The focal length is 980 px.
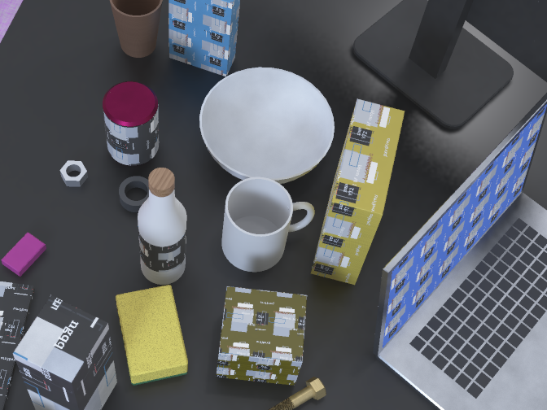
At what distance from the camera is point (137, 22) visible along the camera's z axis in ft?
4.61

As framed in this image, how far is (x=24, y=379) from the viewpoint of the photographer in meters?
1.12

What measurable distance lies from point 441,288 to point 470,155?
0.23 meters

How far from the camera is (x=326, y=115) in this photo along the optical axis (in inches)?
55.32

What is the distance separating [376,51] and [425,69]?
81 mm

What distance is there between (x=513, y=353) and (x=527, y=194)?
260 millimetres

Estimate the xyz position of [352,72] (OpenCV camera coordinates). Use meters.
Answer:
(0.123, -0.205, 1.518)

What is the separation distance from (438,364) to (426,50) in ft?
1.60

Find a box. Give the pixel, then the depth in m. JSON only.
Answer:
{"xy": [262, 336], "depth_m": 1.202}

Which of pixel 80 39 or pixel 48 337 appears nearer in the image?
pixel 48 337

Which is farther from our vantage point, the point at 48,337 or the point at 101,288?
the point at 101,288

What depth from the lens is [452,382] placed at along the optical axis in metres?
1.27

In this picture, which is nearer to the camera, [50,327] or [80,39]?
[50,327]

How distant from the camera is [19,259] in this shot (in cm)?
130.0

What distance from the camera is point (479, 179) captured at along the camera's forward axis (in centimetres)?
119.9

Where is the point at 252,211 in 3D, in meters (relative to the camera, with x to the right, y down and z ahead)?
(-0.029, 0.008, 1.363)

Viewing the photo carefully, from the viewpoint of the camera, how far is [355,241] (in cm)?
123.6

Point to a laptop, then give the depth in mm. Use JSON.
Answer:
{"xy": [501, 294], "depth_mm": 1341}

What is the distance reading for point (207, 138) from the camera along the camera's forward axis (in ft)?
4.55
